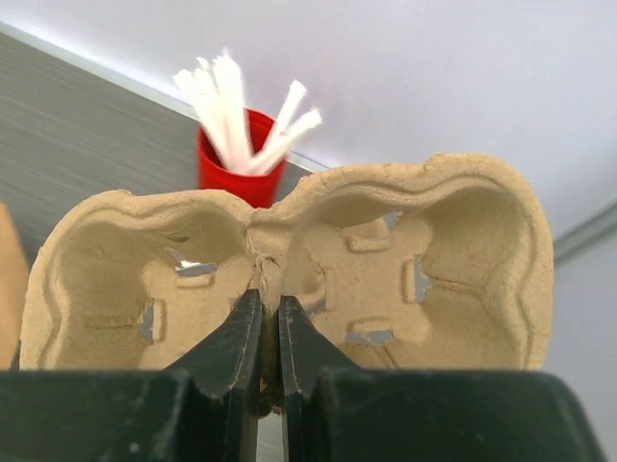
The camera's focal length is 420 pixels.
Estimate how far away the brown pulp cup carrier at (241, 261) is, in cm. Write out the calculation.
Physical size ≈ 19.1 cm
Edge pixels: (36, 261), (552, 261)
Apparent size = 552 - 36 = 516 px
Distance from the camera = focal length · physical size / apparent size = 420 · 19.1 / 516 = 15.5 cm
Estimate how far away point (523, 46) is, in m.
0.449
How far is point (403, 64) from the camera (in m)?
0.516
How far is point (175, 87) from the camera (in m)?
0.690
